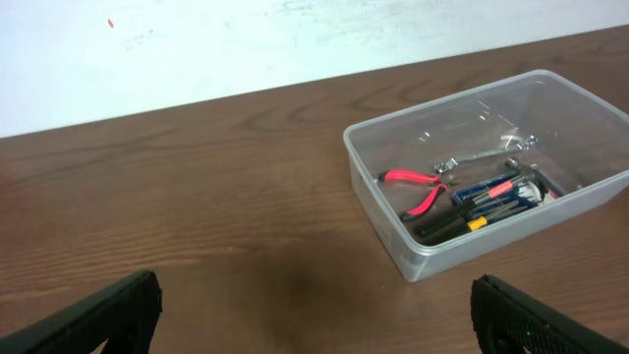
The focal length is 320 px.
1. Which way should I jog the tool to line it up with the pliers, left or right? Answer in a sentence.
In this image, the pliers sits on the gripper's right.
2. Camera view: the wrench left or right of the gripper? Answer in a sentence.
The side of the gripper that the wrench is on is the right.
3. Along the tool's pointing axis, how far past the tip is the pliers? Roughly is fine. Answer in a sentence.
Moving straight along its axis, the tool tip reaches the level of the pliers after 33 cm.
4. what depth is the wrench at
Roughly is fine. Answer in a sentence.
The camera sees the wrench at a depth of 46 cm.
